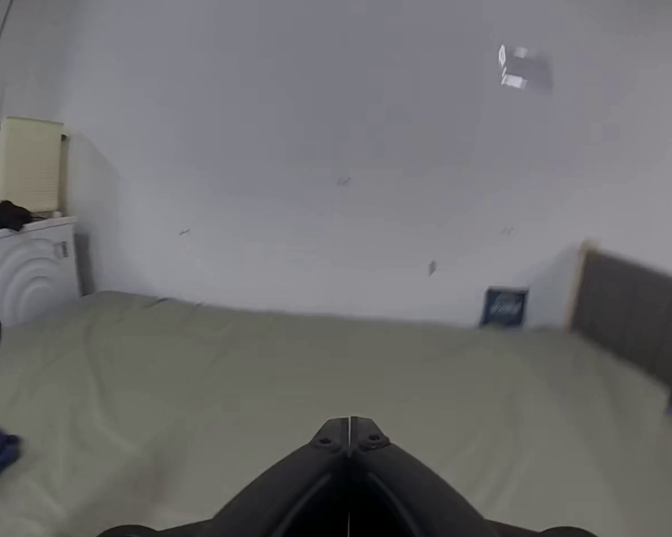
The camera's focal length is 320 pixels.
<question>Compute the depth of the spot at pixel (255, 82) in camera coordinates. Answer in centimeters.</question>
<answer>107.9</answer>
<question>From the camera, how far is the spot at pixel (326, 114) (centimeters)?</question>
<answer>107.2</answer>
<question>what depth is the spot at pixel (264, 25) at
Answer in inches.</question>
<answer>40.3</answer>
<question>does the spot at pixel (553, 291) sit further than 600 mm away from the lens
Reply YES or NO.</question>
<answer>YES.</answer>
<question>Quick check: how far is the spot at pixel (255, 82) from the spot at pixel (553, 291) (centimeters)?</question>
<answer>140.8</answer>
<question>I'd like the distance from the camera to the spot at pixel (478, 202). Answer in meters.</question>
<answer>1.058</answer>
